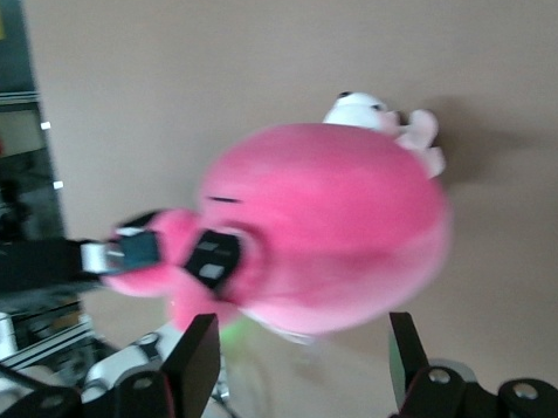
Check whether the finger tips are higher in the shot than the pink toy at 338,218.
no

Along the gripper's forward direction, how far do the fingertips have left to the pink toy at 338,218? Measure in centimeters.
11.5

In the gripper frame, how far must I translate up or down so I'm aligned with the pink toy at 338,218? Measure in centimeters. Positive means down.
-1.5

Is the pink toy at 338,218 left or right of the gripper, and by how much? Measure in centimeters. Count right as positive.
1.5

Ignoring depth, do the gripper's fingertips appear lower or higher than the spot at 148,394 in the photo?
higher

